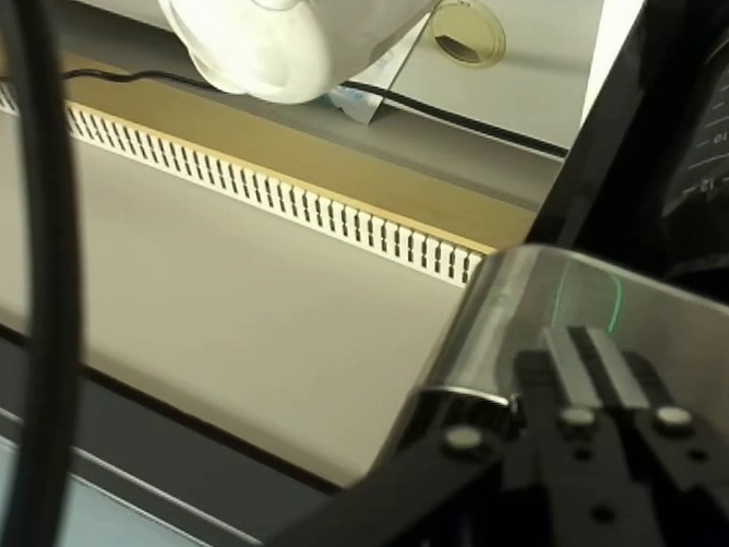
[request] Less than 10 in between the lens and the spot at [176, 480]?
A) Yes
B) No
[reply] B
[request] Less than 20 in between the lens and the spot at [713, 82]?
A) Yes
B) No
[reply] A
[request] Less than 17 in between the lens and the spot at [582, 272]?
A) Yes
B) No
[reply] A
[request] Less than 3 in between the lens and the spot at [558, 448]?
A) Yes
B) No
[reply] B
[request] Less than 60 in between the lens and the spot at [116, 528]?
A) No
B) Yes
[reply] B
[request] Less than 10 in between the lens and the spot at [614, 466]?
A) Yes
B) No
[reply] A
